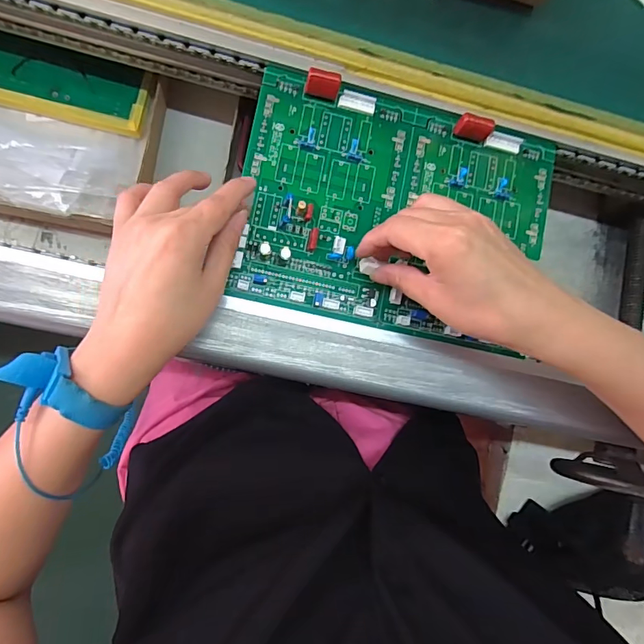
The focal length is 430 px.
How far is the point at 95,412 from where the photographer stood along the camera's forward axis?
23.4 cm

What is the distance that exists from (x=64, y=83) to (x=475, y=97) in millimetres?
342

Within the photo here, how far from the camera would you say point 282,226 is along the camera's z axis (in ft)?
1.051

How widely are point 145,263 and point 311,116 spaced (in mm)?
181

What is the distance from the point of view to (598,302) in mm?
477

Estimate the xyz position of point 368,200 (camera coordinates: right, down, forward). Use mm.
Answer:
(34, -93, 336)

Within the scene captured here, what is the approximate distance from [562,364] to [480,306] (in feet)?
0.195

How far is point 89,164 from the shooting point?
0.363 m

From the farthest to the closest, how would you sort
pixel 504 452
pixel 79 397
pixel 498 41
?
pixel 504 452
pixel 498 41
pixel 79 397

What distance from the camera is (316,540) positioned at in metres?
0.285

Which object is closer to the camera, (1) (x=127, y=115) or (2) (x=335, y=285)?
(2) (x=335, y=285)

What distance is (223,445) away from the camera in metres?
0.386

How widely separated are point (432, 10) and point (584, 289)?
31.2 cm

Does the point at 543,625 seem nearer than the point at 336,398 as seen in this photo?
Yes

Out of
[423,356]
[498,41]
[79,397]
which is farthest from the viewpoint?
[498,41]

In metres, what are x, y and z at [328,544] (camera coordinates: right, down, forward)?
(0.003, 0.144, 0.280)

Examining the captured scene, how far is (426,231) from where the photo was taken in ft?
0.845

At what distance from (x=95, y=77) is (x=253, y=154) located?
0.182 metres

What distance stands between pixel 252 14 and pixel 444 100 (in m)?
0.155

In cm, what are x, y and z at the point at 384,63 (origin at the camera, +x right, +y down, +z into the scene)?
(4.5, -19.3, 33.2)

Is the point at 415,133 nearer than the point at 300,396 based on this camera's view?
Yes

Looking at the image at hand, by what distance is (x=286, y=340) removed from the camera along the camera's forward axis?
0.990 ft

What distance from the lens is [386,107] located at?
0.344 meters
